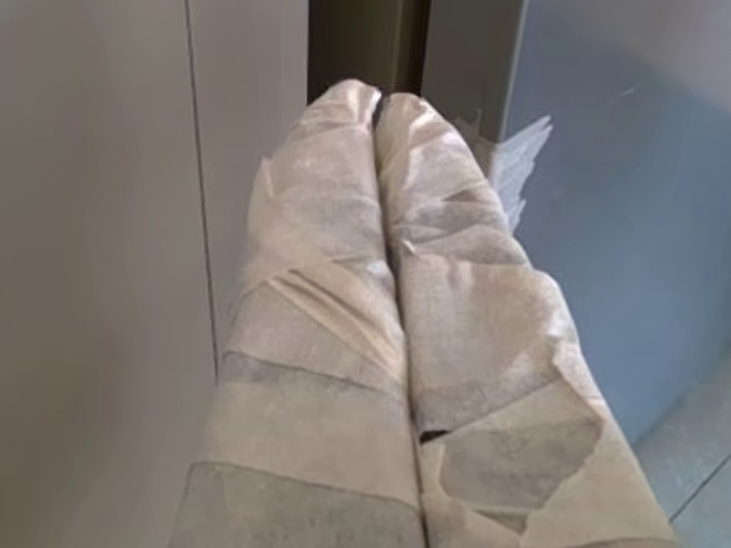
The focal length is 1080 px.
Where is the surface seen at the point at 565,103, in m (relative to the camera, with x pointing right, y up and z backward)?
(0.093, 0.082, -0.521)

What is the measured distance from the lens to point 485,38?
0.458 meters

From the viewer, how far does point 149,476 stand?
2.025 feet

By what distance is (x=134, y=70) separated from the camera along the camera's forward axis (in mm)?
408

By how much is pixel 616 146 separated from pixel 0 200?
0.349 meters

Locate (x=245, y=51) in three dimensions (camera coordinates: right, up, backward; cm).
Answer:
(-5.3, 9.5, -45.3)

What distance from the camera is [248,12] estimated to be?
0.440m

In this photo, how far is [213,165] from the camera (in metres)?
0.485

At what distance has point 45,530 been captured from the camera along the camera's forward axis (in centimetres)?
56.9

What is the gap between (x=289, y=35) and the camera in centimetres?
47.1

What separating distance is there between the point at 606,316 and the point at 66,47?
1.705ft

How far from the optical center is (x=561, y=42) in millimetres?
478

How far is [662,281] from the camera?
2.836 ft

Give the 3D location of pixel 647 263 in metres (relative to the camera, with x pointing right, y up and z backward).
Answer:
(0.200, 0.009, -0.799)

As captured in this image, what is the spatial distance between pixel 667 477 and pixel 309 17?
830 millimetres

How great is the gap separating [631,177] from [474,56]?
0.218 m

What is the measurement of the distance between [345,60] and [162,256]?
131mm
